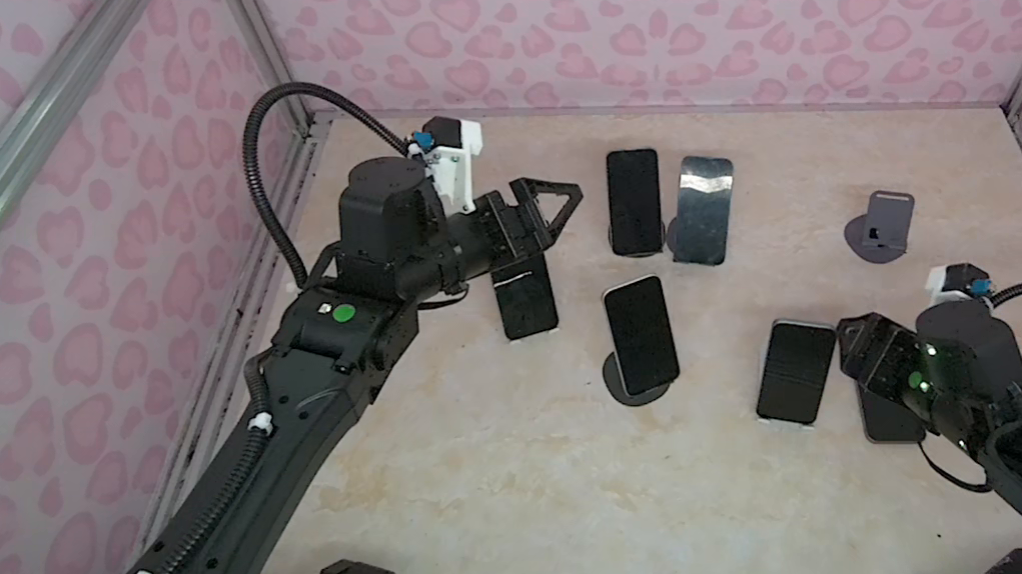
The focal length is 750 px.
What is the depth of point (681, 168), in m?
1.01
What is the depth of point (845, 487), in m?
0.85
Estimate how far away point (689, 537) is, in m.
0.82
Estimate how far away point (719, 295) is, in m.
1.02
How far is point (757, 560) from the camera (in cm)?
80.7
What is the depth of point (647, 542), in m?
0.82
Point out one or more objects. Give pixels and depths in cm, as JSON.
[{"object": "black phone on round stand", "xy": [638, 313], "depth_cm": 83.7}, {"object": "black phone", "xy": [634, 179], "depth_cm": 99.5}, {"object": "grey round phone stand", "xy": [881, 235], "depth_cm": 102.7}]
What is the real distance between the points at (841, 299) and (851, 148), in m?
0.28
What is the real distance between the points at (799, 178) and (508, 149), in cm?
45.5
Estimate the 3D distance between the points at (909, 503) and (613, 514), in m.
0.34
